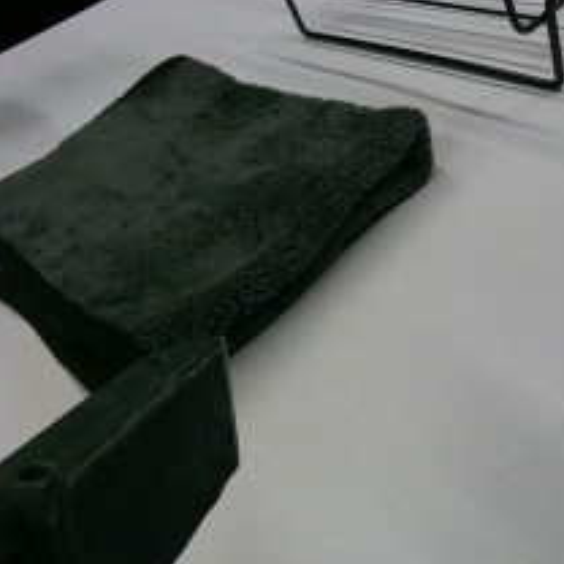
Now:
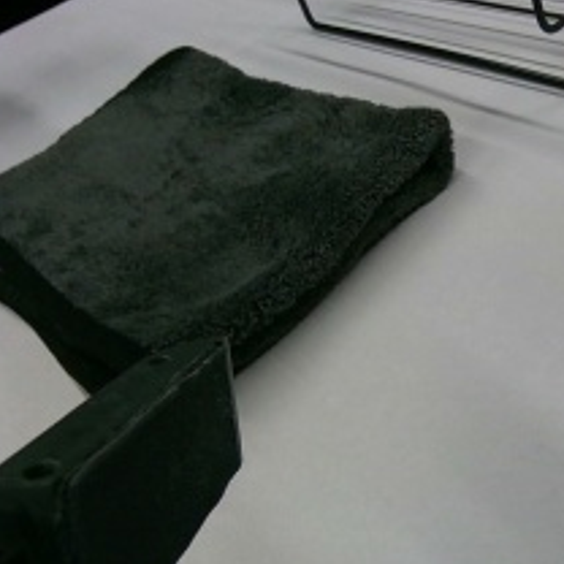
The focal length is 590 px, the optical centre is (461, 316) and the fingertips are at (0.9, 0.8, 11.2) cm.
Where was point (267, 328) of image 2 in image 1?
[248, 317]
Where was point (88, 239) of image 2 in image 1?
[82, 238]
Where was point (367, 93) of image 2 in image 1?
[352, 96]
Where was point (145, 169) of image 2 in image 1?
[139, 171]
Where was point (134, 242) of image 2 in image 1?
[125, 240]
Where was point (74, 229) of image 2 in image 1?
[70, 228]
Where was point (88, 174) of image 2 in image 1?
[85, 178]
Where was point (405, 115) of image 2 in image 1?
[385, 114]
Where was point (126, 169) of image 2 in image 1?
[121, 172]
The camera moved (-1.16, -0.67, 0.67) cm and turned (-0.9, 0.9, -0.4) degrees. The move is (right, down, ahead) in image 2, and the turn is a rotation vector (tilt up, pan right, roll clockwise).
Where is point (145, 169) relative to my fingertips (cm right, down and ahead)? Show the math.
Same point in image 1: (139, 171)
Lens distortion: small
Without the rotation = (139, 171) rotated by (0.9, -0.9, 0.4) degrees = (127, 158)
Shift in x = 127 - 145 = -18 px
Pixels from centre = 127 - 461 = -334 px
Depth = (focal length * move right - pixels from centre * move ahead) / shift = (590 * (-1.16) - (-334) * 0.67) / (-18) = (-684.4 - (-223.78)) / (-18) = -460.62 / (-18) = 25.6 cm
Right of the camera = (x - centre x) * depth / focal length = (145 - 461) * 25.6 / 590 = -13.7 cm
Down from the camera = (y - centre y) * depth / focal length = (169 - 316) * 25.6 / 590 = -6.4 cm
Offset = (right, down, depth) - fingertips = (-13.7, -6.4, 25.6) - (0.9, 0.8, 11.2) = (-14.6, -7.2, 14.4) cm
Between the fingers? no
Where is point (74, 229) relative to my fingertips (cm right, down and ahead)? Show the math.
Same point in image 1: (70, 228)
Lens distortion: small
Without the rotation = (70, 228) rotated by (0.9, -0.9, 0.4) degrees = (56, 215)
Shift in x = 56 - 74 = -18 px
Pixels from centre = 56 - 461 = -405 px
Depth = (focal length * move right - pixels from centre * move ahead) / shift = (590 * (-1.16) - (-405) * 0.67) / (-18) = (-684.4 - (-271.35)) / (-18) = -413.05 / (-18) = 22.9 cm
Right of the camera ~ -15.2 cm
Down from the camera ~ -3.4 cm
Offset = (right, down, depth) - fingertips = (-15.2, -3.4, 22.9) - (0.9, 0.8, 11.2) = (-16.1, -4.2, 11.7) cm
Between the fingers? no
